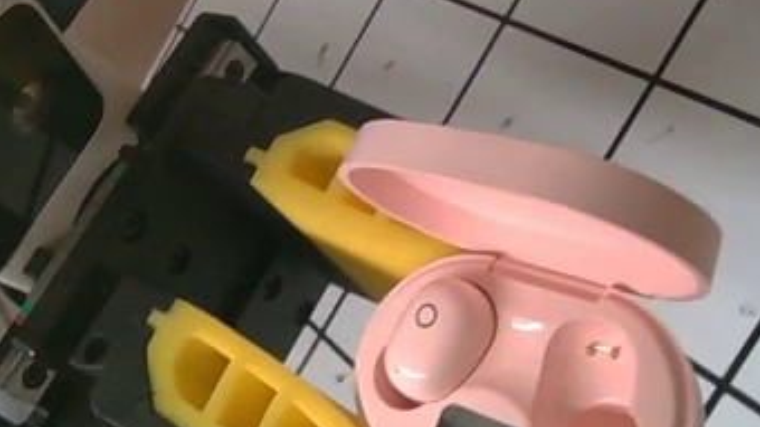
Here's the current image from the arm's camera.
> If you swept your gaze across the photo from one side edge to the other, which edge, right or left, should you start from to reach the case lid as early as possible?
Right
> Sorting the pink earbud near x=445, y=331 and the case lid by pixel row counted from the top, smallest first, which ends up first in the list: the pink earbud near x=445, y=331 or the case lid?
The case lid
